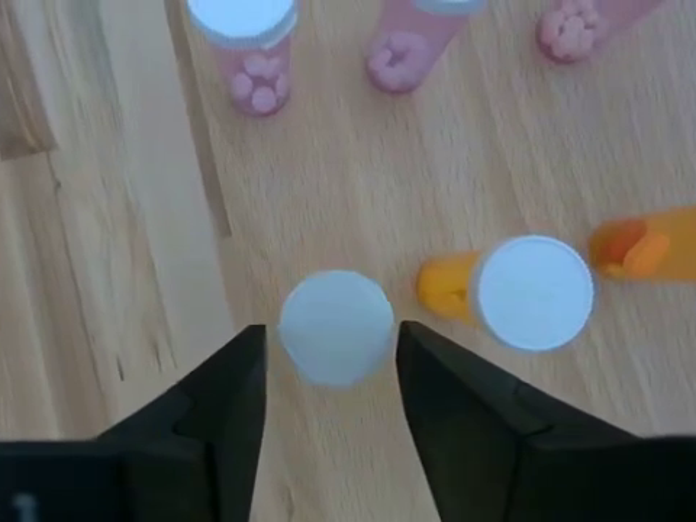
Operator: If the camera pans steadily, which direction, right or left, makes the white cap located at (532, 287) drop out of view soonest? Answer in JSON.
Robot: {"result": "left"}
Operator: If I'm facing the camera, should I look to my right or left of the white cap located at (532, 287) to find the small orange bottle located at (680, 244)? Answer in JSON.
Robot: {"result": "left"}
Operator: If this picture were projected onto a translucent screen, which side would the small orange bottle located at (680, 244) be on for someone watching from behind it: left or right? Answer in JSON.
Robot: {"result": "left"}
